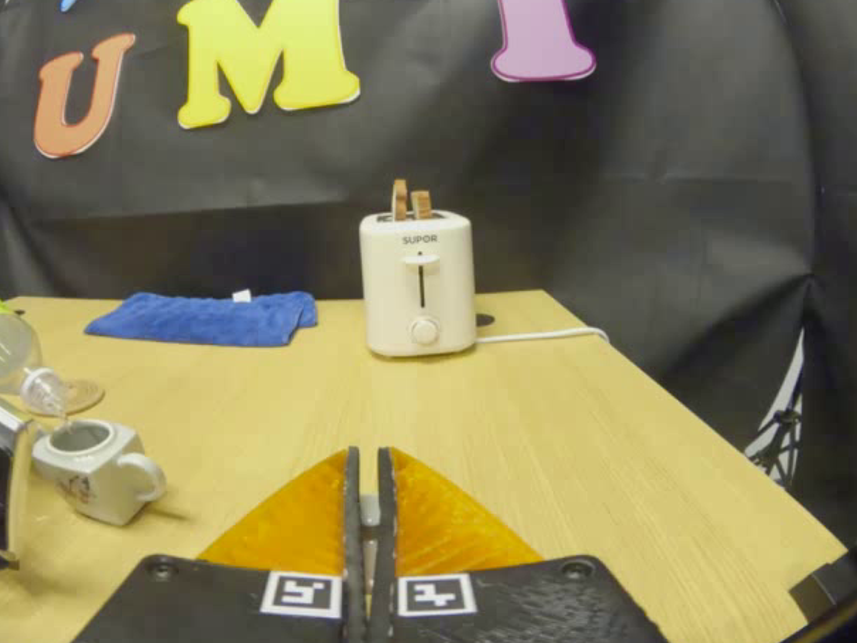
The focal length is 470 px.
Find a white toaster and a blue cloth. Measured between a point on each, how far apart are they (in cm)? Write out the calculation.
White toaster: at (412, 250), depth ≈ 49.8 cm
Blue cloth: at (185, 321), depth ≈ 65.3 cm
Offset across the image ≈ 33.5 cm
Depth offset = 65.3 - 49.8 = 15.5 cm
Distance = √(offset across the image² + depth offset²) = √(33.5² + 15.5²) = 36.9 cm
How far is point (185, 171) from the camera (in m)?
0.837
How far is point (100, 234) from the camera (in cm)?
92.7
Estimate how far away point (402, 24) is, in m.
0.665
